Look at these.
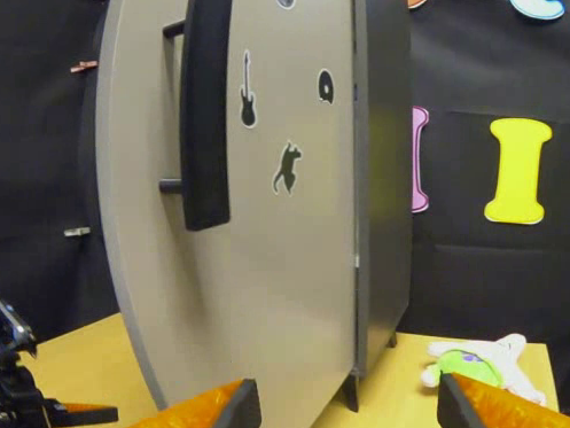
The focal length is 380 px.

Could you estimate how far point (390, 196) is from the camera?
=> Around 559 mm
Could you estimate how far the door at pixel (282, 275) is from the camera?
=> Around 323 mm
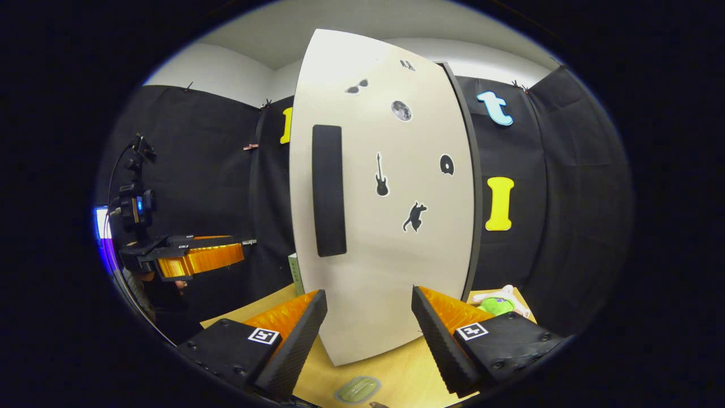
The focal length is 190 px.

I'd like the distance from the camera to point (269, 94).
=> Around 1044 mm
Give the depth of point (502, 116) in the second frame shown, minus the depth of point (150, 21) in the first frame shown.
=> 470 mm
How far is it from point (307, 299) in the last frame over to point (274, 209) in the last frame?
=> Around 1019 mm
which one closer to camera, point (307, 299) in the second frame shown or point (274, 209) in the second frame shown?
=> Point (307, 299) in the second frame shown
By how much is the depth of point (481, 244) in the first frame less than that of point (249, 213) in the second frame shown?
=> 178 mm
